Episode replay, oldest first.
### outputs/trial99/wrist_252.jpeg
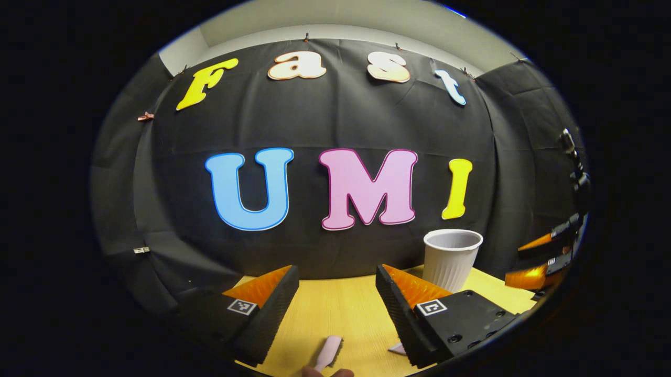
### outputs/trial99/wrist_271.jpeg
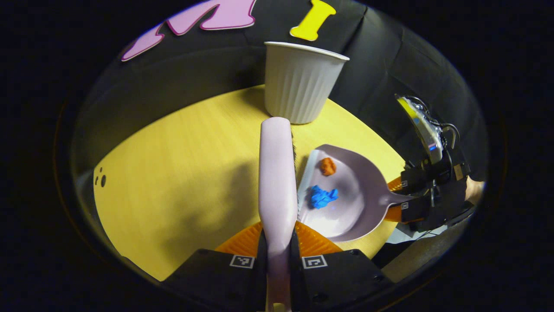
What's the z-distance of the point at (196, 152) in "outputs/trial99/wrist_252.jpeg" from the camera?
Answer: approximately 45.0 cm
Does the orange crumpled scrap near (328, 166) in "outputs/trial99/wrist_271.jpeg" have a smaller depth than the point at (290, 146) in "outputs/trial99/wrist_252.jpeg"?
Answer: yes
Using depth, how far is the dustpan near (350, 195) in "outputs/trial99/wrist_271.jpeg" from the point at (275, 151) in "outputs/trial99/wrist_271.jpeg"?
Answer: approximately 21.8 cm
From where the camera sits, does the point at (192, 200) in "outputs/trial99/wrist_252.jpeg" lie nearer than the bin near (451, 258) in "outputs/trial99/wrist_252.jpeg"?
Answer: no
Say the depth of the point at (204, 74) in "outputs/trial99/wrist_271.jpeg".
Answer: approximately 28.0 cm
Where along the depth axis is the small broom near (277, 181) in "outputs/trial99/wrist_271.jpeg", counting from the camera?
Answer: approximately 12.1 cm
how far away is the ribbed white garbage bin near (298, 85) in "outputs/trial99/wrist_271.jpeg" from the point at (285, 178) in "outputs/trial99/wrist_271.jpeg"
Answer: approximately 22.5 cm
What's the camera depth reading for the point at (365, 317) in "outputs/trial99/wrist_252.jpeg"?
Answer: approximately 39.4 cm
